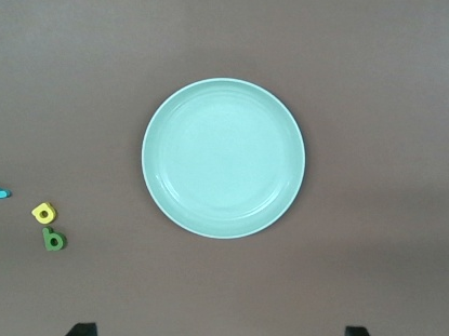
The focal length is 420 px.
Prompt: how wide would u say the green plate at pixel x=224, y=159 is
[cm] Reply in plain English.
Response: The estimated width of the green plate at pixel x=224, y=159 is 20 cm.

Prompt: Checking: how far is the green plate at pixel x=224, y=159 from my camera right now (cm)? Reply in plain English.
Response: Seen from the camera, the green plate at pixel x=224, y=159 lies at a depth of 53 cm.

